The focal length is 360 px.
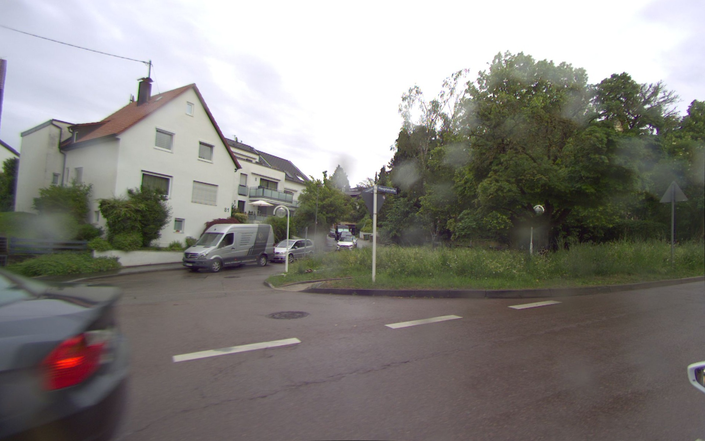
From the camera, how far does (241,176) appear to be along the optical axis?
3896cm

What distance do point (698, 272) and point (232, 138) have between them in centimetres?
4616

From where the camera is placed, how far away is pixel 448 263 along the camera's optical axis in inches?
402

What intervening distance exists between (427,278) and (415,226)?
18.8 meters

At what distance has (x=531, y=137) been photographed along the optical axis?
9.95 meters

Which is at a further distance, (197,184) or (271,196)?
(271,196)

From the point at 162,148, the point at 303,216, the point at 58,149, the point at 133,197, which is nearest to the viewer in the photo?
the point at 133,197

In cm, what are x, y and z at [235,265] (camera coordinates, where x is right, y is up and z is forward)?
(-695, -233, 2093)

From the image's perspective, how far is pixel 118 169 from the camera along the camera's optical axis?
21.1 meters

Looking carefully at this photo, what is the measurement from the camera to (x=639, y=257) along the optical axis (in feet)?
39.6

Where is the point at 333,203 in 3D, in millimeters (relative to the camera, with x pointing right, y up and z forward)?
(-2479, 2133, 41784)

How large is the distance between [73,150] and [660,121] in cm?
3157

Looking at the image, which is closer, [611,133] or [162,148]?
[611,133]

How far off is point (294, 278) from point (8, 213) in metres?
23.3

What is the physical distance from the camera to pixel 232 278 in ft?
49.9

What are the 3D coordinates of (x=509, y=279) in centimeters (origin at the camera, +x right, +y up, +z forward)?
(374, -131, 875)

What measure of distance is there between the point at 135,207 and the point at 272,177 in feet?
74.9

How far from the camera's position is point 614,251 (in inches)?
514

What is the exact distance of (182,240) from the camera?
24.5 meters

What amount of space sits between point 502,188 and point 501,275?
280 centimetres

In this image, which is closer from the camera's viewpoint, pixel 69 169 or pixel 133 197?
pixel 133 197

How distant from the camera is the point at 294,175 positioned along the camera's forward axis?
5207 centimetres

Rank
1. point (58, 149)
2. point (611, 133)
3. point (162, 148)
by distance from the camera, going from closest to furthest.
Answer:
point (611, 133)
point (162, 148)
point (58, 149)
